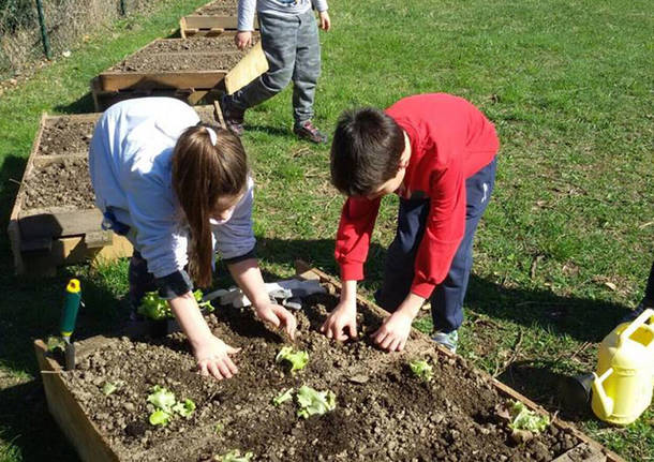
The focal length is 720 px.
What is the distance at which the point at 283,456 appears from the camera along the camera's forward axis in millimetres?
2652

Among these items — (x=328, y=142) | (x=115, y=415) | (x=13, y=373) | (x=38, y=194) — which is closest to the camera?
(x=115, y=415)

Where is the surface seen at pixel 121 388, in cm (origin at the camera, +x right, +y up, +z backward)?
(-83, -64, -293)

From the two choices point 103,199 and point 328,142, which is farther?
point 328,142

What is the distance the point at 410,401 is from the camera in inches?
116

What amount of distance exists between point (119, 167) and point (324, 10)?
4158 mm

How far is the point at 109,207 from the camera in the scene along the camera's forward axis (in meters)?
3.18

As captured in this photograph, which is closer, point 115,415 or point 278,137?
point 115,415

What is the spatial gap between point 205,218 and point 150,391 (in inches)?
31.7

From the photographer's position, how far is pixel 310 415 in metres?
2.87

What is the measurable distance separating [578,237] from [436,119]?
2405mm

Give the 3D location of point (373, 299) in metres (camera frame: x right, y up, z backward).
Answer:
(0.28, -0.41, -4.32)

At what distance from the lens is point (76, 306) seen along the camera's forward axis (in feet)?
9.16

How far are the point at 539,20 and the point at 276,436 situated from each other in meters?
10.9

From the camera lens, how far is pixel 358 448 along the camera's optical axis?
2.69m

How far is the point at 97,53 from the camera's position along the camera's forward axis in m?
9.75

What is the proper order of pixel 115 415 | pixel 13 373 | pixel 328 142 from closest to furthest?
pixel 115 415 → pixel 13 373 → pixel 328 142

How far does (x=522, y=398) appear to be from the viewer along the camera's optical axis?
9.64 feet

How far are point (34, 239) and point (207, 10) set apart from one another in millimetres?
7788

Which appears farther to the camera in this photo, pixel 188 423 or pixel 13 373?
pixel 13 373

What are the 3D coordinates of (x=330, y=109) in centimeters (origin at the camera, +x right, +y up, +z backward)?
(4, 123, -733)

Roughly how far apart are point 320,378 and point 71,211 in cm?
224

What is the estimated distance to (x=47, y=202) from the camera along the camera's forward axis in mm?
4809
